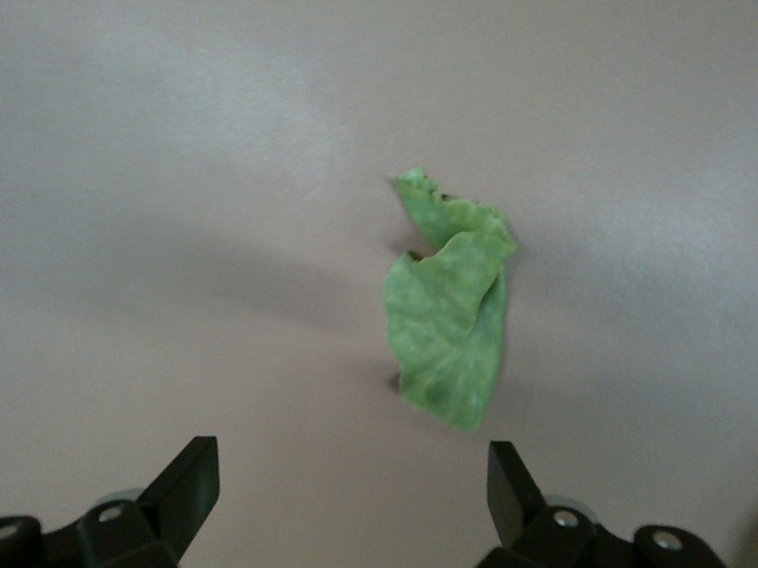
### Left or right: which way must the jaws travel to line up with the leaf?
right

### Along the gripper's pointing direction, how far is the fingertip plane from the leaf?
3.6 in

